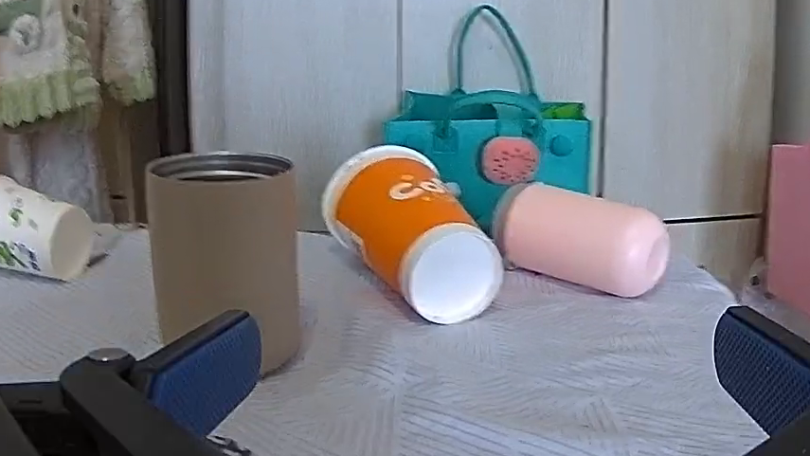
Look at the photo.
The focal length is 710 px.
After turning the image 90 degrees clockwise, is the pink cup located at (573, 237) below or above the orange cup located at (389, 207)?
below
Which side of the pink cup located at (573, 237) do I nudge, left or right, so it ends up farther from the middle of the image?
left
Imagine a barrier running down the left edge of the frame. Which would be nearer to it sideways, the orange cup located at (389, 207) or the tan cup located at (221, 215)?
the tan cup
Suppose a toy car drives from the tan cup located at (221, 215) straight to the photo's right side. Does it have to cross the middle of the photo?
yes
